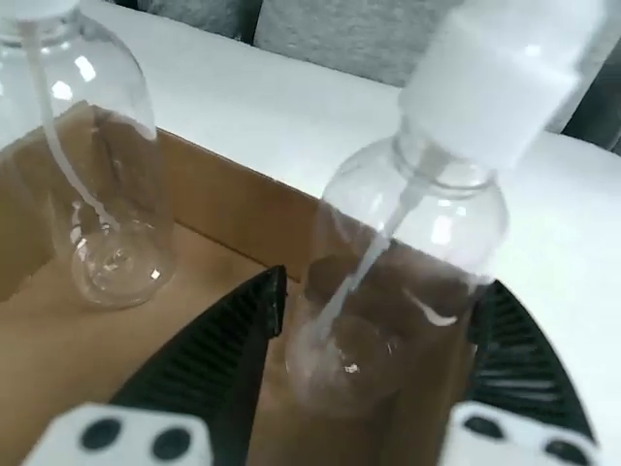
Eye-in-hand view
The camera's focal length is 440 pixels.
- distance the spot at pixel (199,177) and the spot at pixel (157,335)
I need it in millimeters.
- Estimated: 60 mm.
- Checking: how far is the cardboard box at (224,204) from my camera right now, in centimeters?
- It's roughly 16.8 cm from the lens.
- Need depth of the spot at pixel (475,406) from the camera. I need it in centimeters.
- It's 7.9 cm away.
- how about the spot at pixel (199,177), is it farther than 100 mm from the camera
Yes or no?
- yes
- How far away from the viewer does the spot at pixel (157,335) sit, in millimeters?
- The camera is 159 mm from the spot at pixel (157,335).
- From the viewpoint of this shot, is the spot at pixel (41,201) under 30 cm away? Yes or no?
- yes
